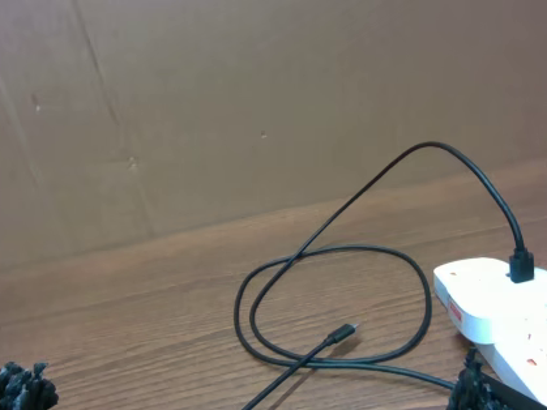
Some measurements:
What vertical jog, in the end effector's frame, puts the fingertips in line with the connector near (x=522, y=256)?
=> 6.0 cm down.
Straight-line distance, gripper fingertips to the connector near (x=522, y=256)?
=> Approx. 26.2 cm.
